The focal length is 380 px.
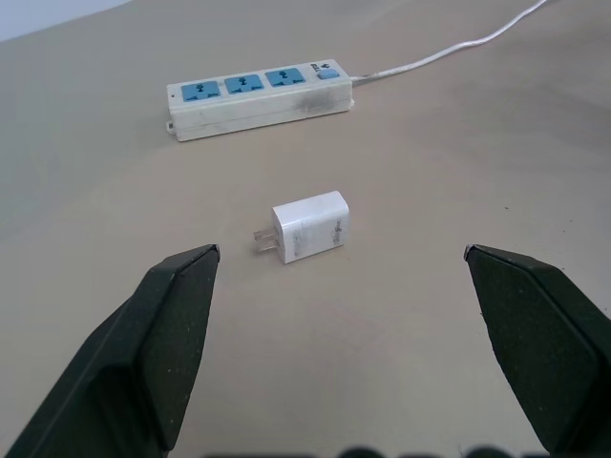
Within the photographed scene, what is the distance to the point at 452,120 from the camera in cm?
37.2

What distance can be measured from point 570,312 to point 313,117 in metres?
0.343

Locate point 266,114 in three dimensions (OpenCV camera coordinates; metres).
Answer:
(-0.037, -0.111, 0.362)

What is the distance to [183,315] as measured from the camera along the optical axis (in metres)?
0.075

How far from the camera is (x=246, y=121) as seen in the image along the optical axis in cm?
36.2

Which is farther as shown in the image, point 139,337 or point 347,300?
point 347,300

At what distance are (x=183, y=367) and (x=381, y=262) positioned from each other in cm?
19.9

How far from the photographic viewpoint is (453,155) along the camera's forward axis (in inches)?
13.26

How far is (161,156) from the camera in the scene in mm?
345

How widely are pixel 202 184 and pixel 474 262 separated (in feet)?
0.848

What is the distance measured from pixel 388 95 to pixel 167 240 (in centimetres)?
27.7

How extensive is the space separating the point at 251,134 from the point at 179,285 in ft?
1.017

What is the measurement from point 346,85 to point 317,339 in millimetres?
252

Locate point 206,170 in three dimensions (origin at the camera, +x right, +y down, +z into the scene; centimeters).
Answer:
(-8.6, -5.2, 32.9)

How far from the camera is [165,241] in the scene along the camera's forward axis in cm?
27.4

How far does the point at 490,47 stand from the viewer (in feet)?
1.565

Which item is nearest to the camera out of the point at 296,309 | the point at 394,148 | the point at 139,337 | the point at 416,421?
the point at 139,337

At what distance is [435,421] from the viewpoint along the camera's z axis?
174 mm

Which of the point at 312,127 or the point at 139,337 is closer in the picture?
the point at 139,337

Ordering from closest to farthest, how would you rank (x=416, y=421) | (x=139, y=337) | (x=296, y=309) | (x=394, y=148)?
1. (x=139, y=337)
2. (x=416, y=421)
3. (x=296, y=309)
4. (x=394, y=148)

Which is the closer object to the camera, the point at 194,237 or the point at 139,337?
the point at 139,337

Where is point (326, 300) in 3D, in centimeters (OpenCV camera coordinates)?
(1.3, 4.4, 23.9)

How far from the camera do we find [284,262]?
254 mm
